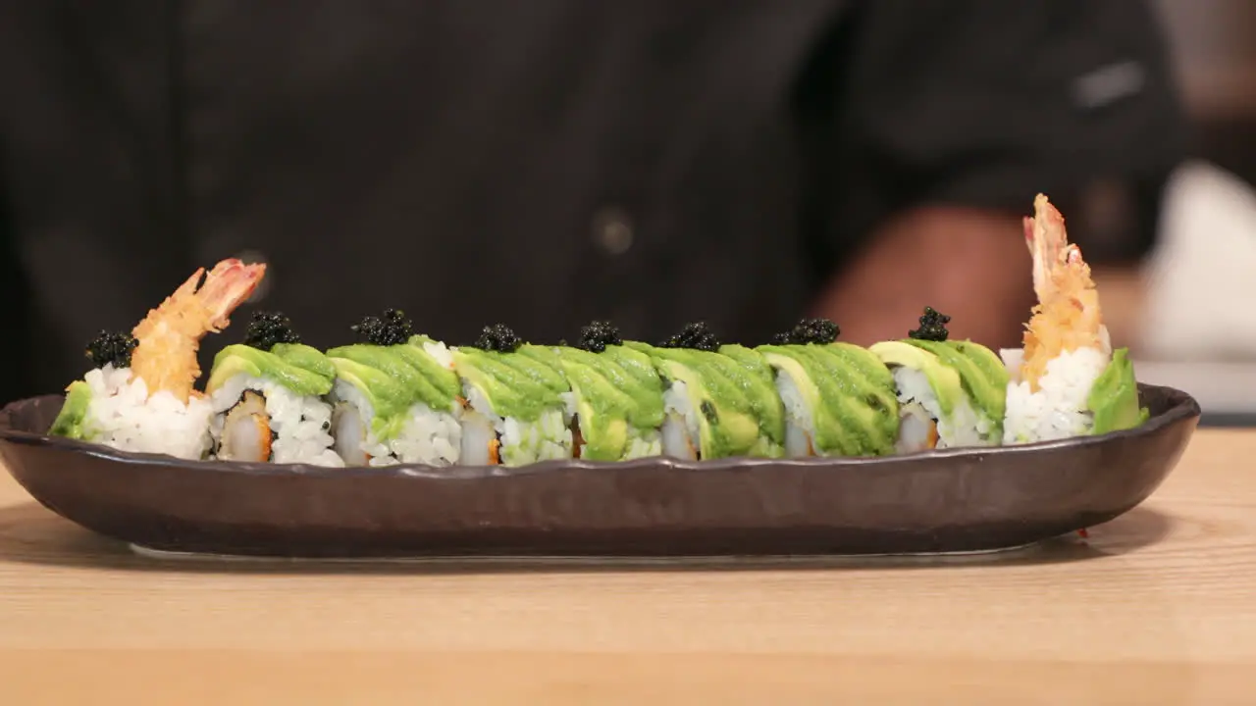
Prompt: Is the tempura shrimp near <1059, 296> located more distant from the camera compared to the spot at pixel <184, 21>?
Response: no

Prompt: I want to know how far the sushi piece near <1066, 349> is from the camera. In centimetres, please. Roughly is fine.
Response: Estimated at 49 cm.

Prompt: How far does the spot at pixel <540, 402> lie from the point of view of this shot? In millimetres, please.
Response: It's roughly 483 mm from the lens.

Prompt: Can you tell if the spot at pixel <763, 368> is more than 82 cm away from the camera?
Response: no

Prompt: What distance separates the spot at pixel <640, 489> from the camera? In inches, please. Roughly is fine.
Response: Close to 18 in.

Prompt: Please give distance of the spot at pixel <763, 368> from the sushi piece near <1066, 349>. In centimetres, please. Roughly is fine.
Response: Somewhere around 8 cm.

